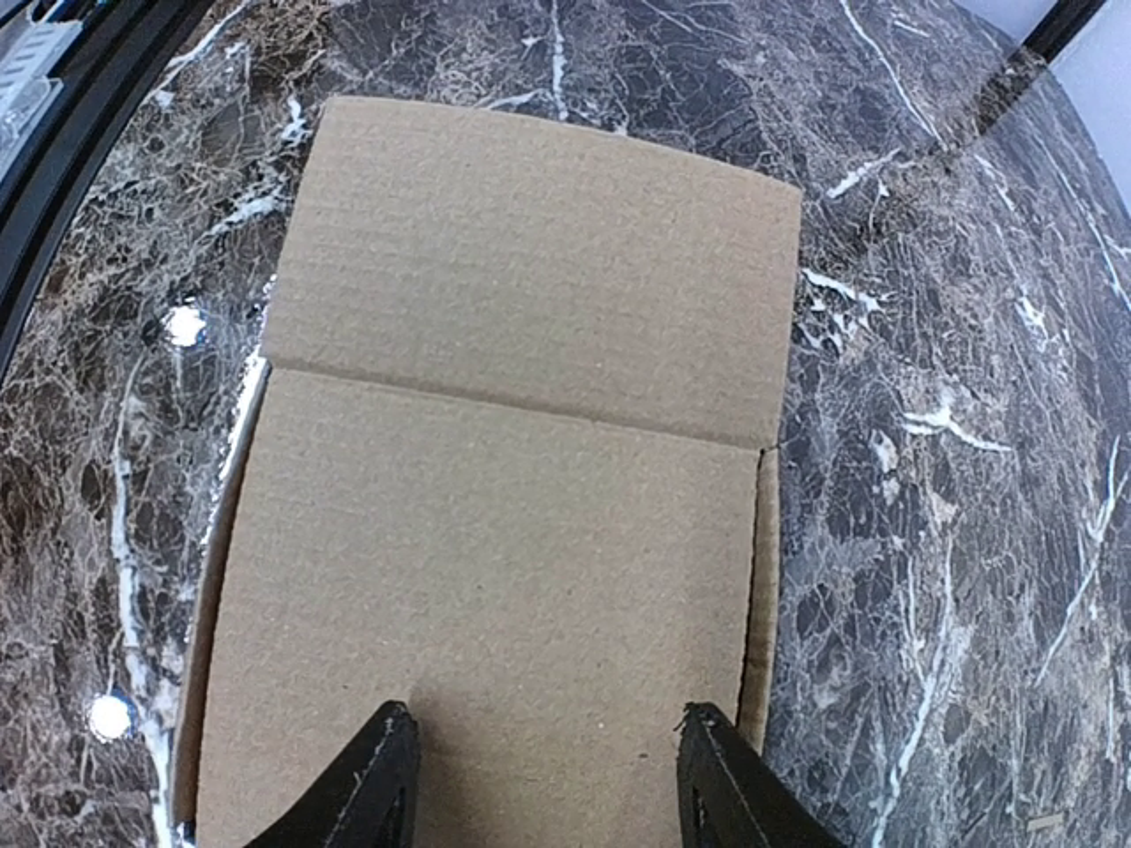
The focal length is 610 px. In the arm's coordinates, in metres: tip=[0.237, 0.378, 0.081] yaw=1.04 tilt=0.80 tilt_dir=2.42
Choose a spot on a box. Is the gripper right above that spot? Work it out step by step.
Box: pixel (504, 511)
Spot straight below the gripper: (546, 728)
Gap right in the image ≈ -0.008 m
Gap up in the image ≈ 0.039 m
Image right, in the arm's axes = (cos(yaw), sin(yaw)) = (cos(1.04), sin(1.04)) = (0.506, 0.862)
Image up, in the arm's axes = (-sin(yaw), cos(yaw)) = (-0.862, 0.506)
Move = gap right × image right + gap up × image up = -0.008 × (0.506, 0.862) + 0.039 × (-0.862, 0.506) = (-0.038, 0.013) m
Target = tip + move = (0.237, 0.378) + (-0.038, 0.013) = (0.199, 0.391) m
Length of the move = √((-0.038)² + 0.013²) = 0.040 m
Lined up (within 0.02 m)? 0.040 ≥ 0.02, so no
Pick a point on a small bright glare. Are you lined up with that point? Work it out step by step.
Small bright glare: pixel (108, 716)
Spot straight below the gripper: (546, 728)
Gap right in the image ≈ -0.121 m
Gap up in the image ≈ -0.019 m
Image right, in the arm's axes = (cos(yaw), sin(yaw)) = (cos(1.04), sin(1.04)) = (0.506, 0.862)
Image up, in the arm's axes = (-sin(yaw), cos(yaw)) = (-0.862, 0.506)
Move = gap right × image right + gap up × image up = -0.121 × (0.506, 0.862) + (-0.019) × (-0.862, 0.506) = (-0.045, -0.114) m
Target = tip + move = (0.237, 0.378) + (-0.045, -0.114) = (0.192, 0.264) m
Length of the move = √((-0.045)² + (-0.114)²) = 0.123 m
Lined up (within 0.02 m)? 0.123 ≥ 0.02, so no
